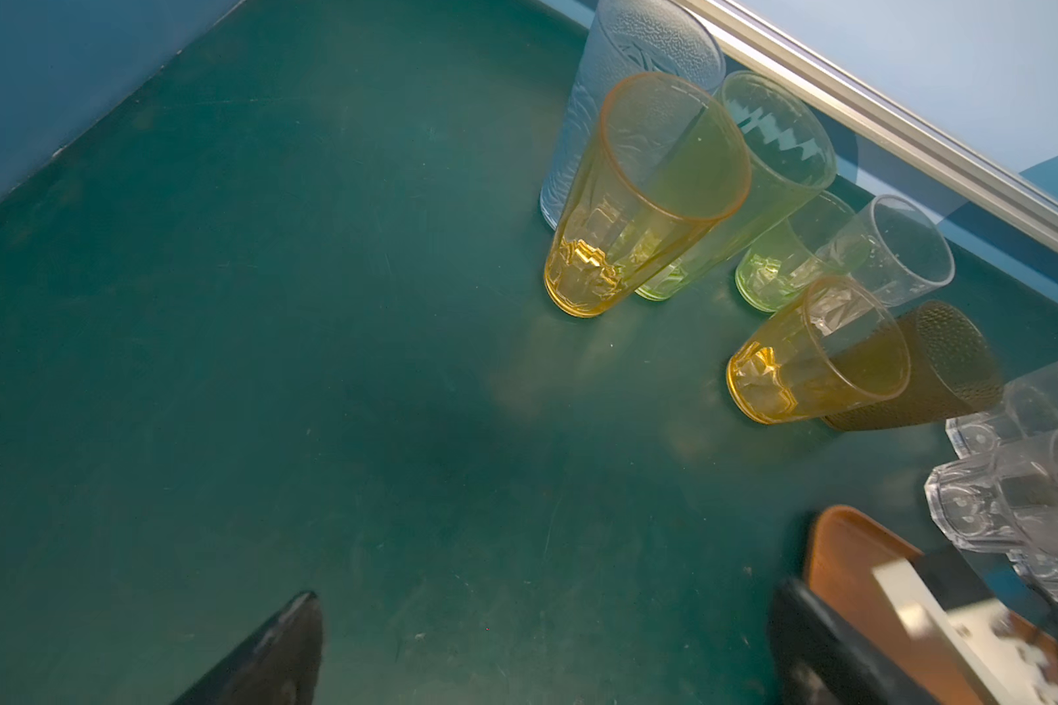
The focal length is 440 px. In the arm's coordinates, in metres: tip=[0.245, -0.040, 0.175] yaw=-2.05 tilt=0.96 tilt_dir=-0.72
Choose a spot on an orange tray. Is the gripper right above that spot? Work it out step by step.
Orange tray: pixel (852, 545)
Going straight down, the gripper lands at: (439, 593)
Offset right in the image ~ 0.295 m
Offset up in the image ~ 0.026 m
Image right, in the arm's axes = (cos(yaw), sin(yaw)) = (cos(-2.05), sin(-2.05)) = (-0.461, -0.887)
Image up, in the arm's axes = (-sin(yaw), cos(yaw)) = (0.887, -0.461)
Move = offset right * image right + offset up * image up = 0.295 * (-0.461, -0.887) + 0.026 * (0.887, -0.461) = (-0.113, -0.274) m
New position = tip + move = (0.245, -0.040) + (-0.113, -0.274) = (0.132, -0.314) m
Length of the move = sqrt((-0.113)**2 + (-0.274)**2) = 0.296 m
Lined up (within 0.02 m)? 0.296 >= 0.02, so no
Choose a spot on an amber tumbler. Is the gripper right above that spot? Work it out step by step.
Amber tumbler: pixel (825, 362)
Going straight down, the gripper lands at: (439, 593)
Offset right in the image ~ 0.208 m
Offset up in the image ~ 0.115 m
Image right, in the arm's axes = (cos(yaw), sin(yaw)) = (cos(-2.05), sin(-2.05)) = (-0.461, -0.887)
Image up, in the arm's axes = (-sin(yaw), cos(yaw)) = (0.887, -0.461)
Move = offset right * image right + offset up * image up = 0.208 * (-0.461, -0.887) + 0.115 * (0.887, -0.461) = (0.006, -0.238) m
New position = tip + move = (0.245, -0.040) + (0.006, -0.238) = (0.251, -0.278) m
Length of the move = sqrt(0.006**2 + (-0.238)**2) = 0.238 m
Lined up (within 0.02 m)? 0.238 >= 0.02, so no
